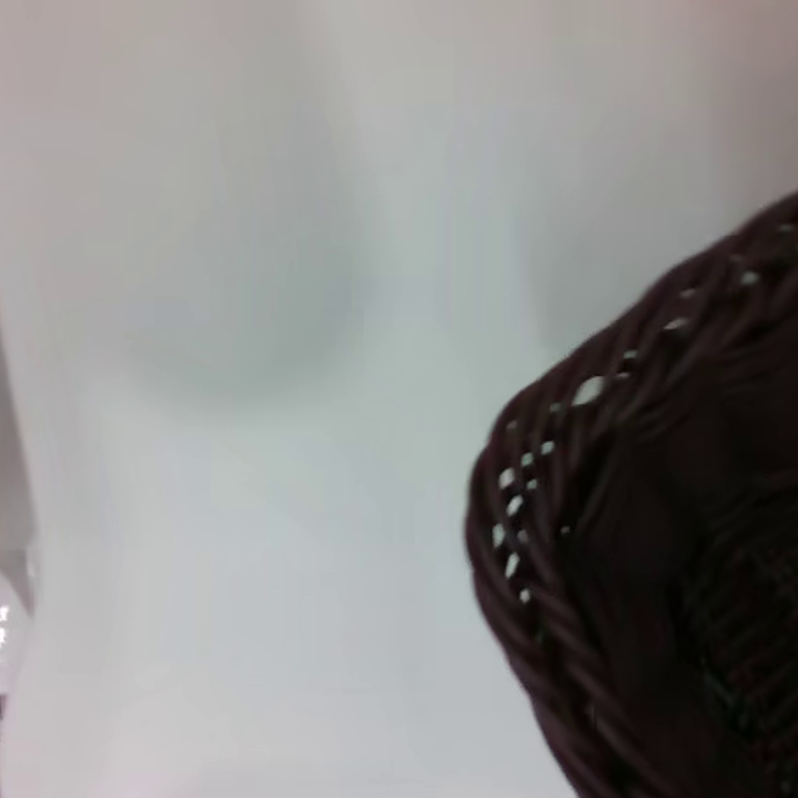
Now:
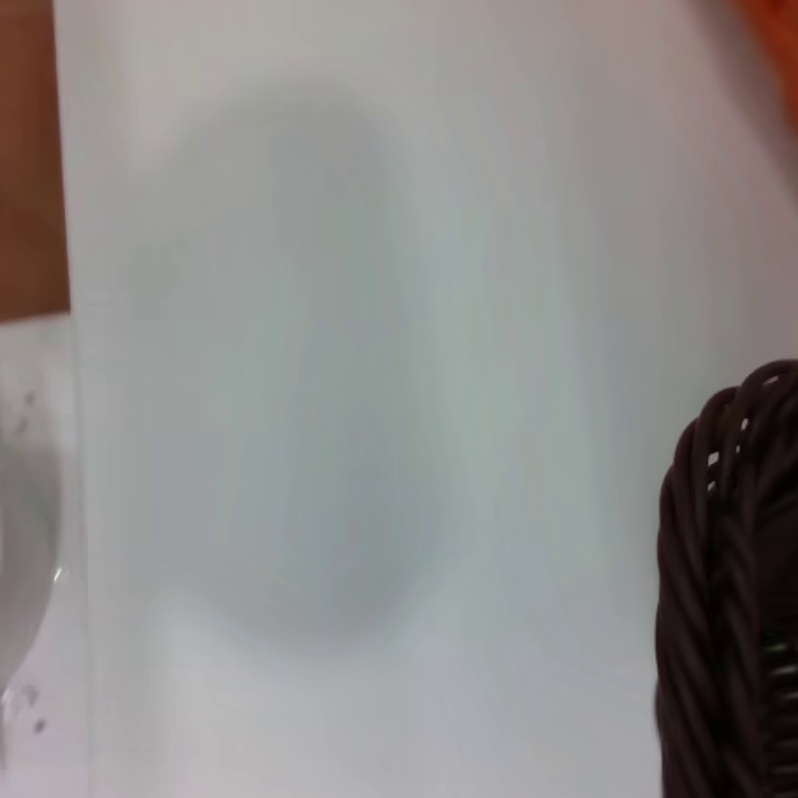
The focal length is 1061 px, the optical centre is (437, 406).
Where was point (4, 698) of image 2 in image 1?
[27, 567]
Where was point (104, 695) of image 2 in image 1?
[39, 474]
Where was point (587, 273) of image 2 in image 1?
out of view
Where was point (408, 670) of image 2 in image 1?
[343, 414]
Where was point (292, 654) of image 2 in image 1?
[224, 413]
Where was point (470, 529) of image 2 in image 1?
[392, 265]
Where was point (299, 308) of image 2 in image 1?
[188, 53]
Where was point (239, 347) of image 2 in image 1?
[130, 103]
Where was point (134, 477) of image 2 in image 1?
[39, 254]
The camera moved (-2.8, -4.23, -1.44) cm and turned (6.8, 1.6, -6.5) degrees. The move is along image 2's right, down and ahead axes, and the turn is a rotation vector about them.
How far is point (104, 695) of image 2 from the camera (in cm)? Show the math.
Match in image 1: (39, 474)
Lens distortion: small
With the camera's turn undone = (39, 474) rotated by (-6.8, -1.6, 6.5) degrees = (-13, 555)
Shift in y = 555 - 695 = -140 px
Pixels from centre = 555 - 406 = 149 px
Depth = (focal length · move down - pixels from centre · move ahead) / shift = (1061 · (-4.23) - 149 · (-1.44)) / (-140) = (-4488.03 - (-214.56)) / (-140) = -4273.47 / (-140) = 30.5 cm
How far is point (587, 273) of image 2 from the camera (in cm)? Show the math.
Match in image 1: out of view, so can't triangulate
Estimated depth ≈ 33.2 cm
